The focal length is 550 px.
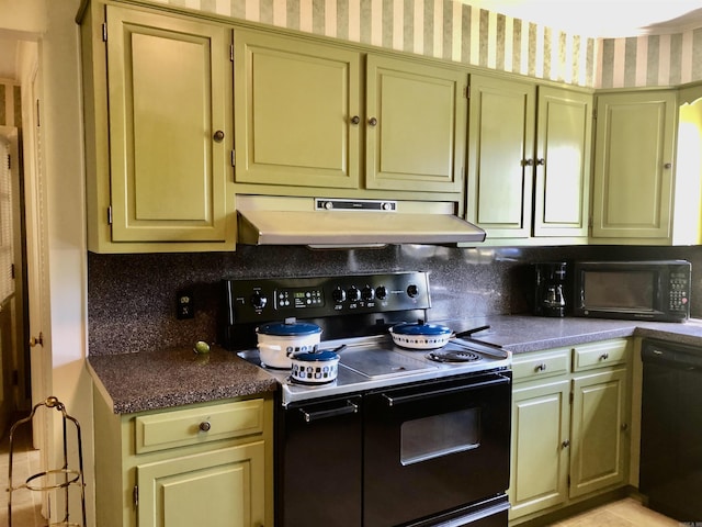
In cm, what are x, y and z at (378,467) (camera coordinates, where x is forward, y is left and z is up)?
(189, -10, -69)

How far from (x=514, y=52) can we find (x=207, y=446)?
89.2 inches

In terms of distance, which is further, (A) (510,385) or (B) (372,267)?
(B) (372,267)

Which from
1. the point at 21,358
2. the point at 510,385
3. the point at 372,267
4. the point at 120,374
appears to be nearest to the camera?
the point at 120,374

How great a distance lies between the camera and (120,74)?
180 cm

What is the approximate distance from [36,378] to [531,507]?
8.37 feet

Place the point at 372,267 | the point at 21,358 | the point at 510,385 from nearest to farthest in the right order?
1. the point at 510,385
2. the point at 372,267
3. the point at 21,358

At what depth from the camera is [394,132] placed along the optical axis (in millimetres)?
2309

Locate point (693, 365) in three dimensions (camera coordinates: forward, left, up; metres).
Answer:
(2.48, -1.54, -0.46)

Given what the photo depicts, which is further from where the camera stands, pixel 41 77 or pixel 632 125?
pixel 632 125

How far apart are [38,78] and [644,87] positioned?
2.80 meters

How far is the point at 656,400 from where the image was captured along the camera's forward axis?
2645mm

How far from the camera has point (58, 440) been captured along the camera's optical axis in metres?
2.06

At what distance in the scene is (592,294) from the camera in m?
2.97

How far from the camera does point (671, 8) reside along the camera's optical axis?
2.69 metres

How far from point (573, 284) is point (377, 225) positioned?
141cm

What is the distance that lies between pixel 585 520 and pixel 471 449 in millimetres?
1021

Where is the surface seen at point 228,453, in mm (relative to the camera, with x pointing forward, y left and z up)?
(1696, 376, -584)

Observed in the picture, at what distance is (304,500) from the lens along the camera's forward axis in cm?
175

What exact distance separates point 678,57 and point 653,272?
1153 mm

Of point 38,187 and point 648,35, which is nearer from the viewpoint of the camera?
point 38,187

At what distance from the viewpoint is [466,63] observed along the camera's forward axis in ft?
8.27

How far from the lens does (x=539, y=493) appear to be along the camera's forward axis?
2492mm
